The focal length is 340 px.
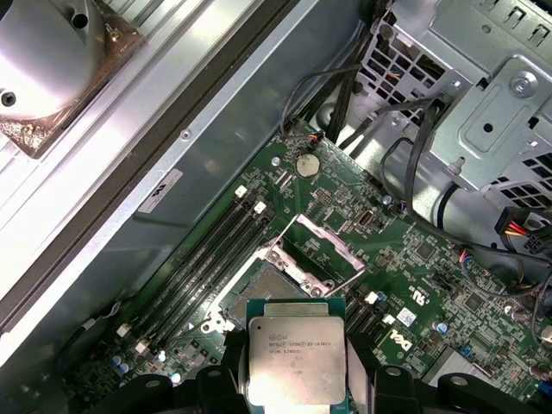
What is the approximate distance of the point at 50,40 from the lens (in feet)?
0.900

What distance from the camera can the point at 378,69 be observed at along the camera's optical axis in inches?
10.90

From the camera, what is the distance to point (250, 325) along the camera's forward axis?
0.148 meters

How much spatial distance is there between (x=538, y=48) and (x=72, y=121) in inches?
15.00

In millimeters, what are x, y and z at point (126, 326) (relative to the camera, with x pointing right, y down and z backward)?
(-121, 93, -274)

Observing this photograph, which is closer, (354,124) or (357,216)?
(357,216)

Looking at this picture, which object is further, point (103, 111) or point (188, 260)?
point (103, 111)

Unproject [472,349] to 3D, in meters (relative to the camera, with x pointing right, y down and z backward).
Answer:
(0.163, 0.115, -0.281)

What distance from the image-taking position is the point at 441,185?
30.4 centimetres

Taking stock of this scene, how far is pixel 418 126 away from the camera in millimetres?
303

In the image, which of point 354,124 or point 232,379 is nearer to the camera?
point 232,379

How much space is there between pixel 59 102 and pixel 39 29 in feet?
0.215

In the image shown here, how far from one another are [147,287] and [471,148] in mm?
267

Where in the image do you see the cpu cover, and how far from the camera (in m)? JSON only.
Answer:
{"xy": [316, 250], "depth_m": 0.291}

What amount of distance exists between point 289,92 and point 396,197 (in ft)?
0.408

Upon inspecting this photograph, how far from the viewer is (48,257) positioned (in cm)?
14.4

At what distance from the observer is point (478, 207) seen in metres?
0.303

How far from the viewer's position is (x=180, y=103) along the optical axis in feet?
0.491
